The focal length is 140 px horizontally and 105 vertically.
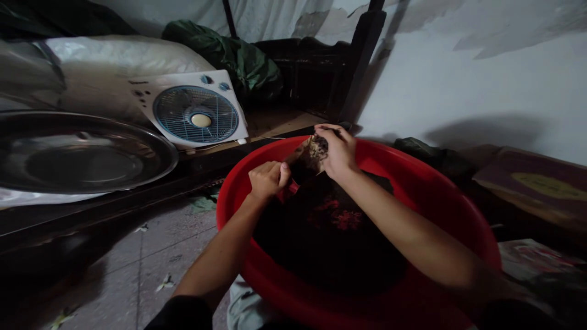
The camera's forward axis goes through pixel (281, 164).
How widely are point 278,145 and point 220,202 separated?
0.33 meters

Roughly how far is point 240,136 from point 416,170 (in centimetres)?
71.4

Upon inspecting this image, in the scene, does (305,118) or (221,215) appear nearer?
(221,215)

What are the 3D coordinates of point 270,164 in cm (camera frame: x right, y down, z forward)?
(-2.4, 0.0, 30.3)

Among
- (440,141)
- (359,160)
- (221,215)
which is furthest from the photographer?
(440,141)

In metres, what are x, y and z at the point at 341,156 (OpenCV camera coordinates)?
(0.098, -0.016, 0.240)

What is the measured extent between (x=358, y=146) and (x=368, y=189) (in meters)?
0.41

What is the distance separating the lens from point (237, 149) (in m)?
0.74

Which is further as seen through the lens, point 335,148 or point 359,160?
point 359,160

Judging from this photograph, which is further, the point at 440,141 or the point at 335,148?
the point at 440,141

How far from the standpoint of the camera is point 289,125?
881mm

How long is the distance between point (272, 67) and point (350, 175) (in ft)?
3.99

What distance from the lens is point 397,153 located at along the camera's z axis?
19.67 inches

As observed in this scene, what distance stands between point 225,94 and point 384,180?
2.460 ft

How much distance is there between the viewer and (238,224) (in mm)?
268

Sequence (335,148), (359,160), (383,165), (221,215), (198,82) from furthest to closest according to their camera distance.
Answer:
(359,160) > (383,165) > (198,82) > (221,215) > (335,148)

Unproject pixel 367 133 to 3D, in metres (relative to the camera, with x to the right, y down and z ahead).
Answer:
(0.661, -0.313, 1.128)

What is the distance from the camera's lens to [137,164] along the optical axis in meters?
0.57

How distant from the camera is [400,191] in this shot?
1.710 feet

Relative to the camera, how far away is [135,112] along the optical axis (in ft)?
1.94

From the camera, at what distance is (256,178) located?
29.2cm

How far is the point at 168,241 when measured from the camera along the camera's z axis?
0.95 metres

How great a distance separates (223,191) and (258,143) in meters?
0.43
